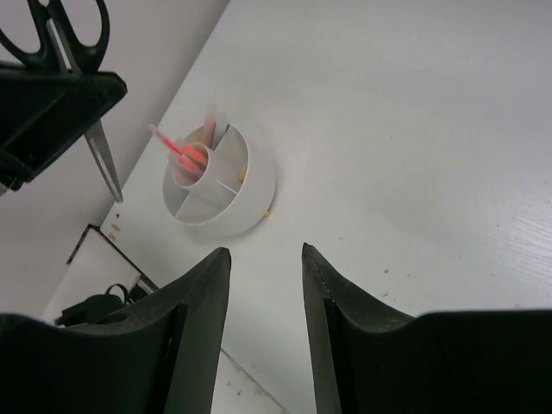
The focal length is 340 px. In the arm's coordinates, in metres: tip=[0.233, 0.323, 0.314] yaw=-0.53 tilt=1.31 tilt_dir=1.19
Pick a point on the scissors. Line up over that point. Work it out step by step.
Scissors: at (65, 30)
Where the gripper would land: (395, 312)
Error right in the picture ≈ -0.109 m
Error up in the picture ≈ 0.140 m
Picture right, in the arm's axes = (cos(yaw), sin(yaw)) = (cos(-0.53), sin(-0.53)) = (0.863, -0.506)
Picture up, in the arm's axes = (-sin(yaw), cos(yaw)) = (0.506, 0.863)
Move = error right × picture right + error up × picture up = -0.109 × (0.863, -0.506) + 0.140 × (0.506, 0.863) = (-0.023, 0.176) m
New position = tip + move = (0.233, 0.323) + (-0.023, 0.176) = (0.210, 0.499) m
Distance to move = √((-0.023)² + 0.176²) = 0.177 m
Already lined up (within 0.02 m)? 0.177 ≥ 0.02, so no
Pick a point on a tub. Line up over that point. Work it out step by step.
Tub: at (251, 203)
Where the gripper would land: (395, 312)
Error right in the picture ≈ -0.149 m
Error up in the picture ≈ 0.140 m
Picture right, in the arm's axes = (cos(yaw), sin(yaw)) = (cos(-0.53), sin(-0.53)) = (0.863, -0.506)
Picture up, in the arm's axes = (-sin(yaw), cos(yaw)) = (0.506, 0.863)
Move = error right × picture right + error up × picture up = -0.149 × (0.863, -0.506) + 0.140 × (0.506, 0.863) = (-0.058, 0.196) m
New position = tip + move = (0.233, 0.323) + (-0.058, 0.196) = (0.175, 0.519) m
Distance to move = √((-0.058)² + 0.196²) = 0.204 m
Already lined up (within 0.02 m)? 0.204 ≥ 0.02, so no
